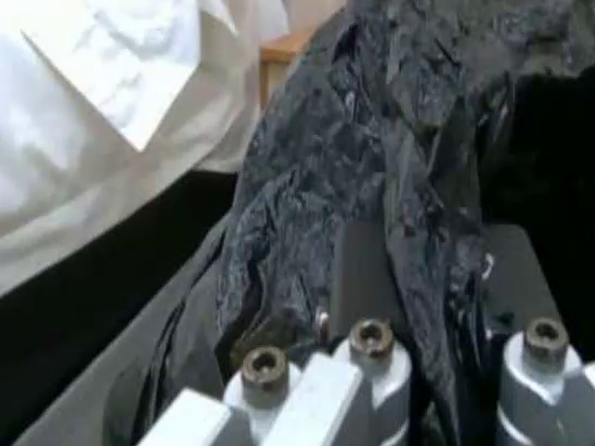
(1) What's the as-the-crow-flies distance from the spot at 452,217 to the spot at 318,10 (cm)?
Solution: about 101.5 centimeters
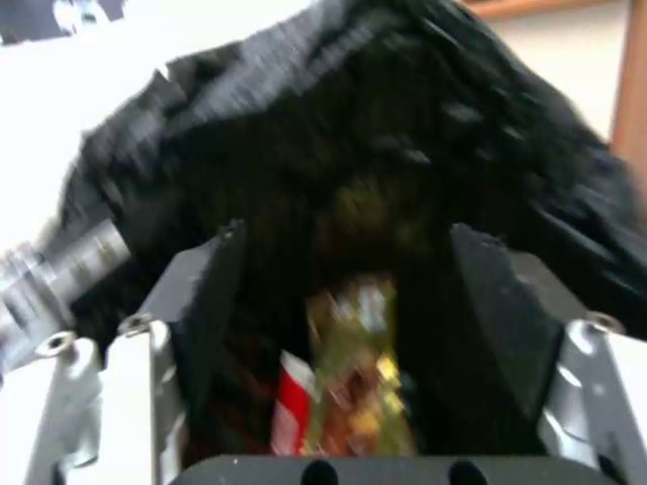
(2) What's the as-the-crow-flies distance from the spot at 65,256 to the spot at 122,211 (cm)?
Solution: about 2.6 centimeters
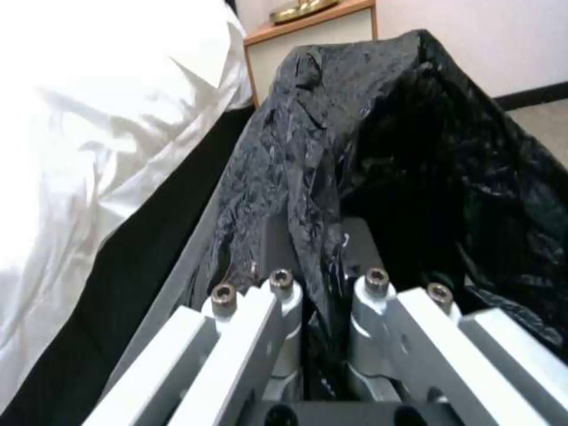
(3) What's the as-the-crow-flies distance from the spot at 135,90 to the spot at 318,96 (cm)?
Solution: about 42.7 centimeters
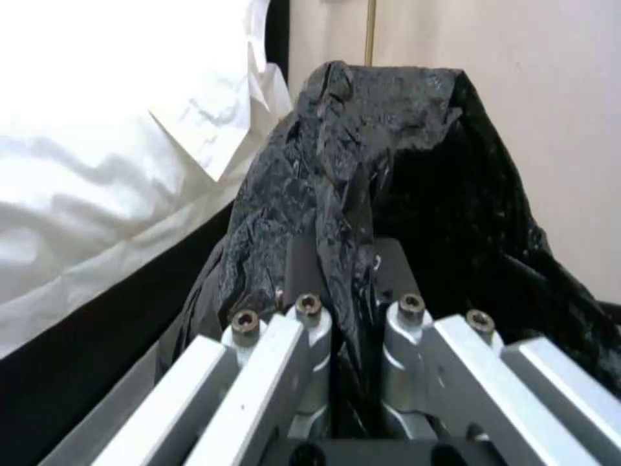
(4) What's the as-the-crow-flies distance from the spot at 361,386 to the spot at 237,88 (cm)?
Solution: about 45.3 centimeters
